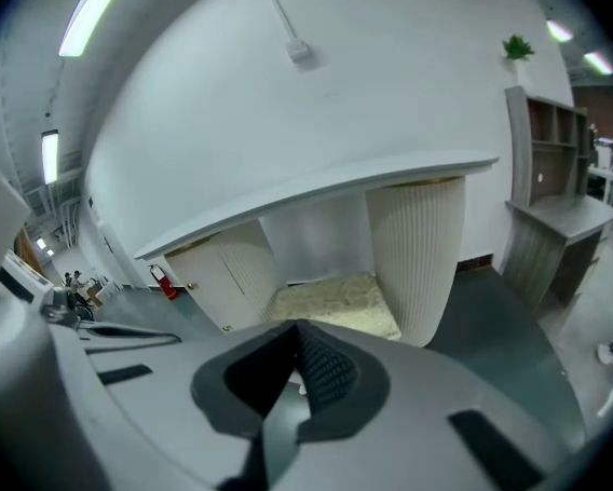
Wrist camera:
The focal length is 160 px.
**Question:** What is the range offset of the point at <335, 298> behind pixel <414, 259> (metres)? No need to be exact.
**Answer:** ~0.09 m.

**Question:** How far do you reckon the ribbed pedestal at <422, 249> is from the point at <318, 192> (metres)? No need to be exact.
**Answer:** ~0.30 m.

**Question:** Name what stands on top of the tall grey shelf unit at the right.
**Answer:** A green plant in a white vase

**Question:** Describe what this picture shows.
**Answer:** A wide-angle view past a grey and black gripper shows a long white tabletop on ribbed, curved supports against a white wall, with a grey desk and shelf unit to the right and more of a large room to the left.

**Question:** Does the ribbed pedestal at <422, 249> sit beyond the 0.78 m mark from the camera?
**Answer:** No.

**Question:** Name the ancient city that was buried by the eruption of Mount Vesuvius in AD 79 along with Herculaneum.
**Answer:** The city was Pompeii.

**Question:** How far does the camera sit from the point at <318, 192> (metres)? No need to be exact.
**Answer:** ~0.28 m.

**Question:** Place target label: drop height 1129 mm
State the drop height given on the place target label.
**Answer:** The drop height is 1129 mm.

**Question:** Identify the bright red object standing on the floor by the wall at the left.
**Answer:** It looks like a fire extinguisher.

